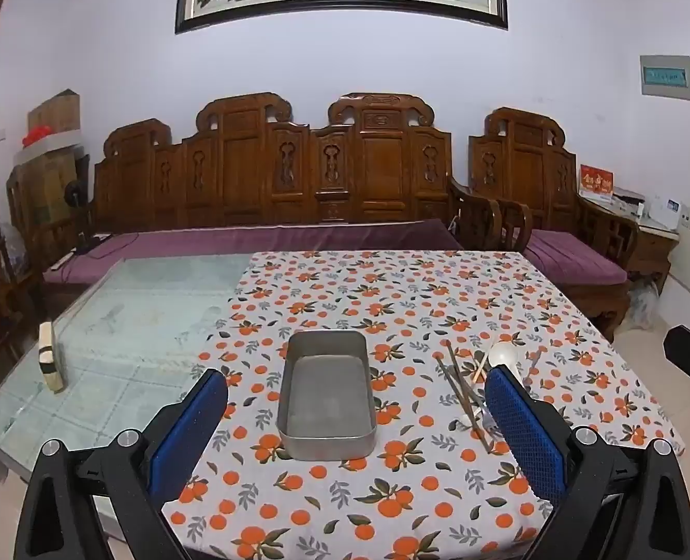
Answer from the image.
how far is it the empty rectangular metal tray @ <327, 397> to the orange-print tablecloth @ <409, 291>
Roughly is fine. 0.4 m
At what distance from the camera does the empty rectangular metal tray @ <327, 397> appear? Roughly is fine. 0.5 m
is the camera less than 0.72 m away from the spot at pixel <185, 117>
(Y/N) N
